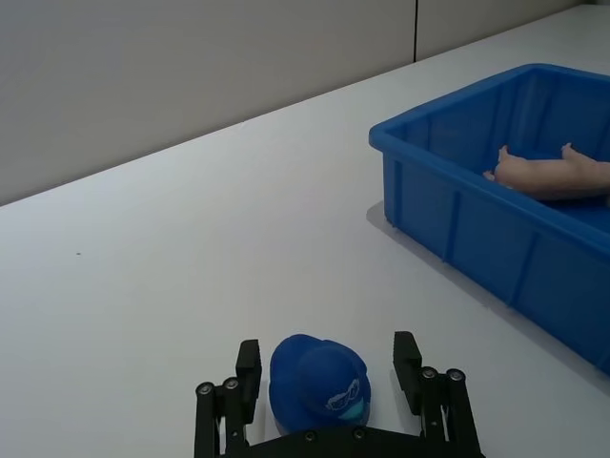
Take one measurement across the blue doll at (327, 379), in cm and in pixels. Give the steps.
Real size ≈ 4.5 cm
Edge pixels: (269, 386), (367, 375)
Apparent size = √((367 − 269)² + (386 − 375)²) = 99 px
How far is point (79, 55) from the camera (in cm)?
35.3
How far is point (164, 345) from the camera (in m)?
0.220
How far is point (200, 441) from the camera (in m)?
0.128
